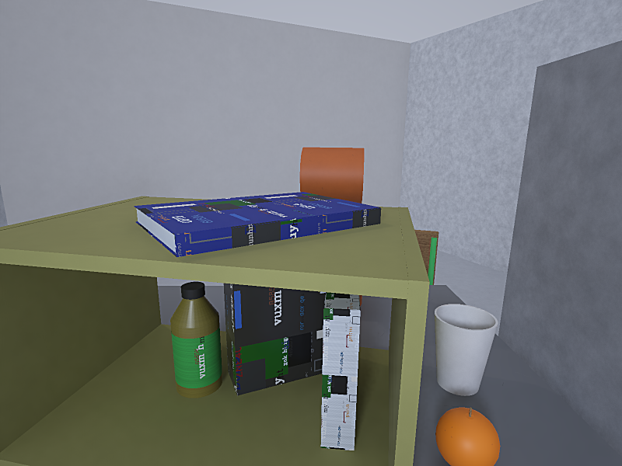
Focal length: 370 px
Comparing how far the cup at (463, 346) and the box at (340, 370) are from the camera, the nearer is the box.
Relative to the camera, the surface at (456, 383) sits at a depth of 52.4 centimetres.
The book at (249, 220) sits 36.0 centimetres from the camera.
